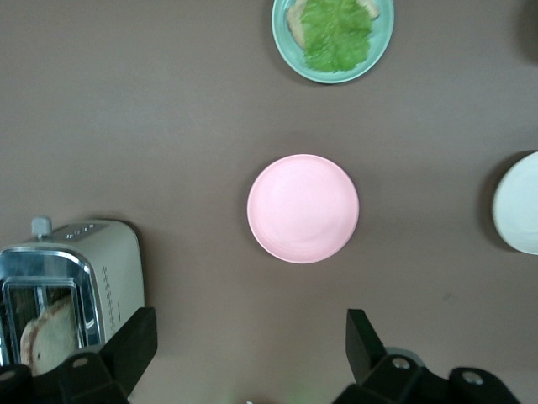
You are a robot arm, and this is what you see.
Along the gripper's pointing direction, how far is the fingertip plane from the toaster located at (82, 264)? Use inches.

About 11 in, forward only.

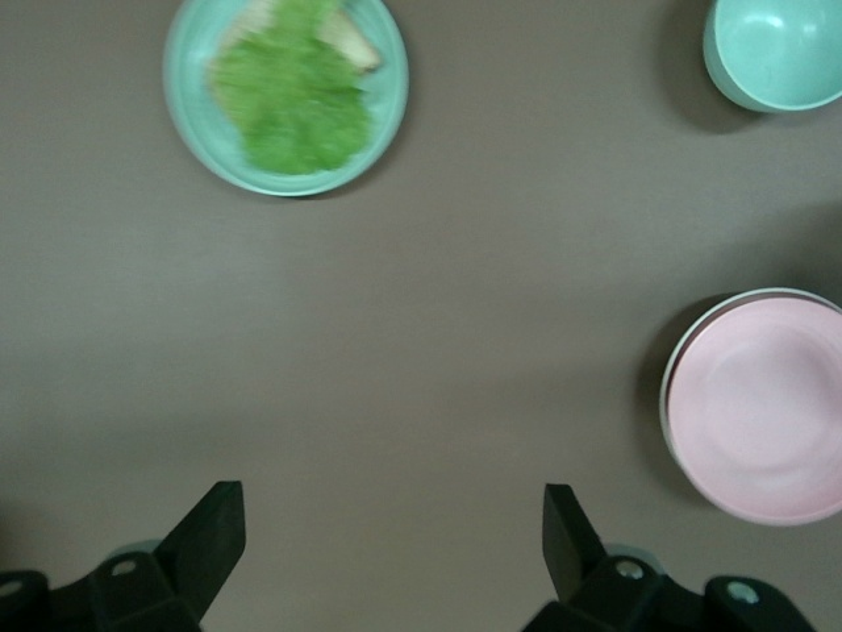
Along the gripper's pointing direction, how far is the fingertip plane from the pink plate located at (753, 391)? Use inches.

About 12 in, forward only.

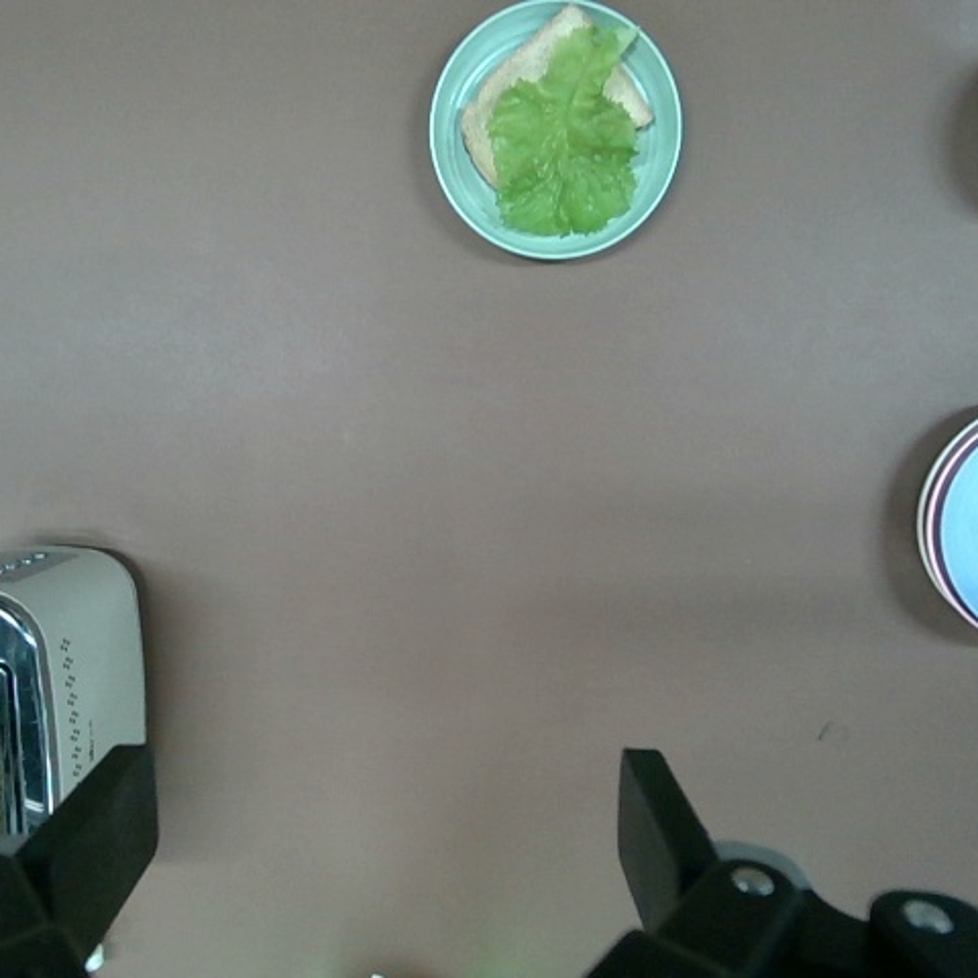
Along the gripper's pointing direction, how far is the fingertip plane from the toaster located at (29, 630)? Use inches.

About 14 in, forward only.

